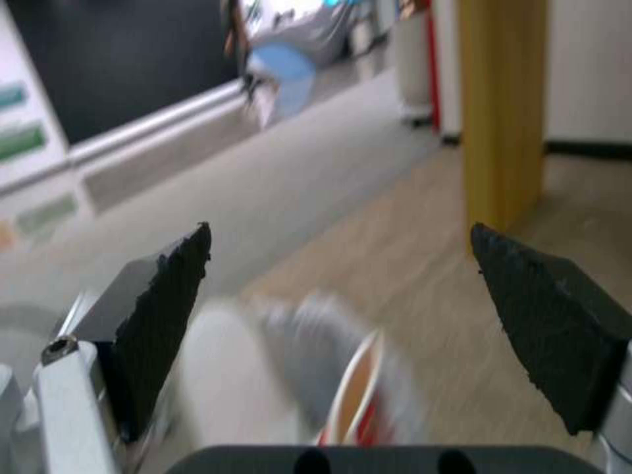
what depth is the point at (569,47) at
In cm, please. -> 113 cm from the camera.
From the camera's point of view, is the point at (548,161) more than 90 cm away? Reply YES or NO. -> YES
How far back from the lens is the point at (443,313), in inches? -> About 30 in.
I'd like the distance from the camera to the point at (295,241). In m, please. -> It's 1.30 m away.
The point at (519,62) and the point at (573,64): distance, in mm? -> Approximately 462 mm.
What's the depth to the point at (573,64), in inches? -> Estimated at 45 in.
